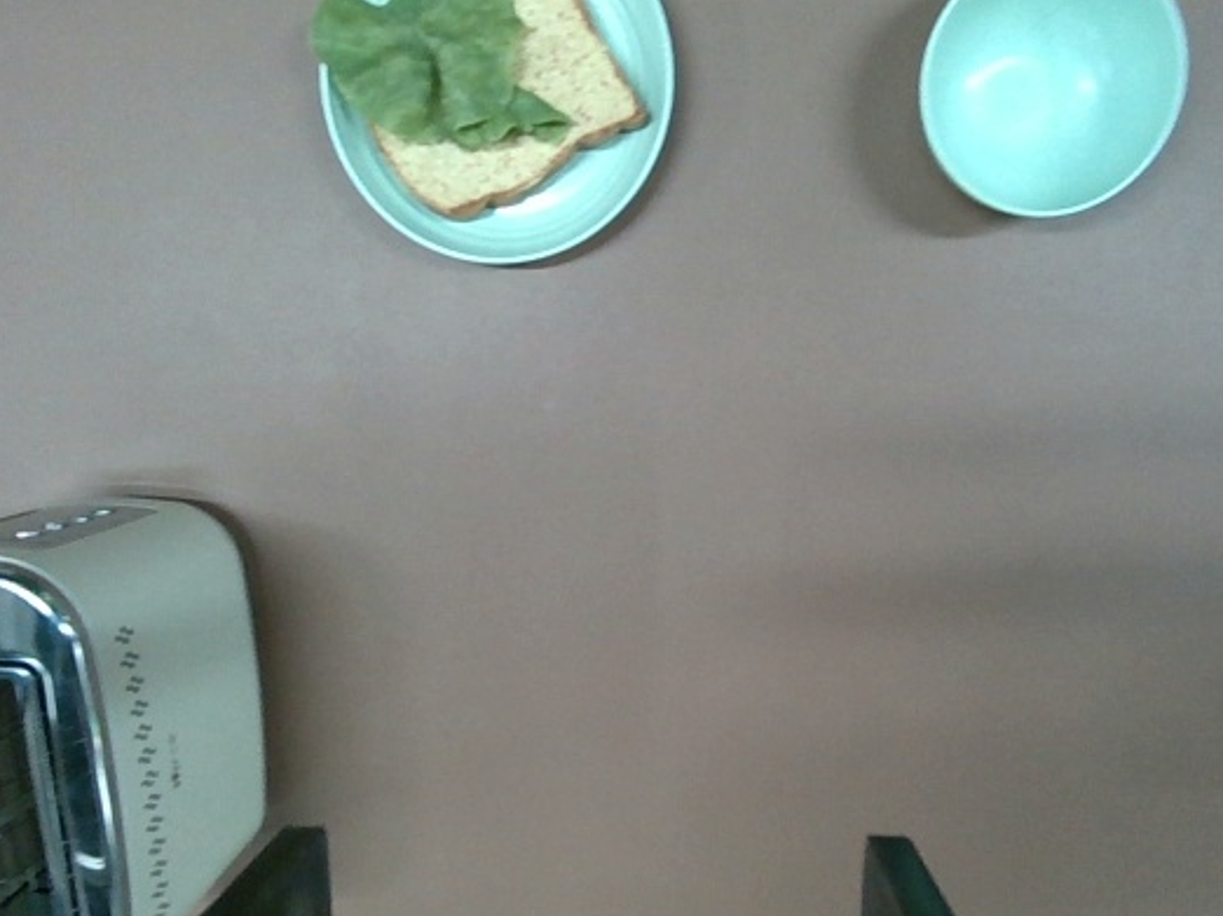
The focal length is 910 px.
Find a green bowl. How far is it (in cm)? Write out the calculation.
Pixel: (1055, 69)
Edges: (921, 93), (1184, 93)
Size in the image = 1184 - 921 = 263 px
Real size ≈ 13.5 cm
Distance = focal length * real size / size in the image = 910 * 13.5 / 263 = 46.7 cm
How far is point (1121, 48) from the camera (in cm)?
48.5
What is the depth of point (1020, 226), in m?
0.534
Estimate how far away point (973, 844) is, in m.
0.621
